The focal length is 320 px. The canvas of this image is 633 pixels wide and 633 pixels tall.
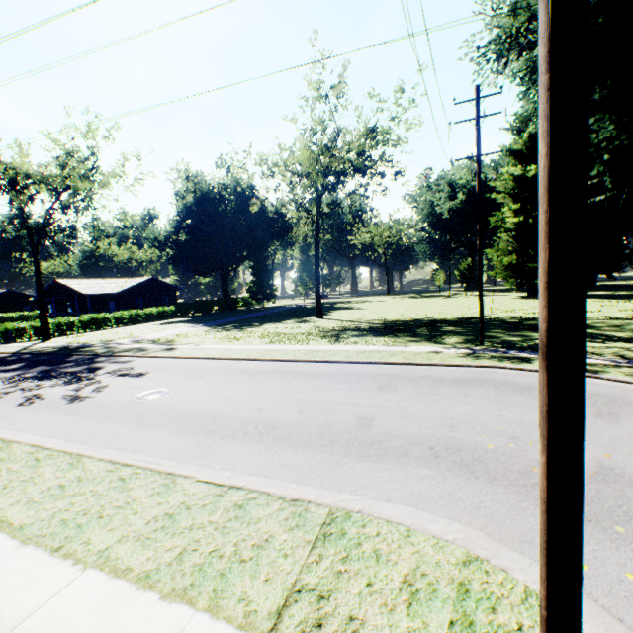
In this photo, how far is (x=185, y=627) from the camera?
3252 mm

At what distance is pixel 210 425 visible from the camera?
8.38 meters

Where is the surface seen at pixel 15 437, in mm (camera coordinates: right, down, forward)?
(-7836, 3152, 8234)

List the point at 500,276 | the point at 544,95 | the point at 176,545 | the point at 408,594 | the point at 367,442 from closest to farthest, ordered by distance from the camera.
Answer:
the point at 544,95 → the point at 408,594 → the point at 176,545 → the point at 367,442 → the point at 500,276

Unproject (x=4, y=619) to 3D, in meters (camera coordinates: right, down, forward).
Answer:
(-3.42, 3.32, 3.46)

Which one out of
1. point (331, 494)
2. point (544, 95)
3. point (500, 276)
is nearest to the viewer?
point (544, 95)

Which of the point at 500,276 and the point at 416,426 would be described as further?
the point at 500,276

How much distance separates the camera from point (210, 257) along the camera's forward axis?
1943 inches

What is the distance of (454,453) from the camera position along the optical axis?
6.23 metres

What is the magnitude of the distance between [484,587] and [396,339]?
51.1 ft

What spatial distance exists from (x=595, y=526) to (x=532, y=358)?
9.36 m

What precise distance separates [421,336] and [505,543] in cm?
1554

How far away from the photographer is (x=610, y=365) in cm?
1077

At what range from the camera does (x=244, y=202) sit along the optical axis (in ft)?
171

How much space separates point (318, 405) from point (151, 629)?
20.7 ft

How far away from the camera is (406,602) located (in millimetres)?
3340

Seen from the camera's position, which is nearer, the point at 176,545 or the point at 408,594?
the point at 408,594

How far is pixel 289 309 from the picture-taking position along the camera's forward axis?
51438mm

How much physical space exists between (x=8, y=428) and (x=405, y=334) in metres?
18.3

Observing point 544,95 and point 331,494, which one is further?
point 331,494

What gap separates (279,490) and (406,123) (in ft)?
101

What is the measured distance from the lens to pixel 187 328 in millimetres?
32344

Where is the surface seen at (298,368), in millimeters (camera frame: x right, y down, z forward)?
(-791, 2244, 13680)
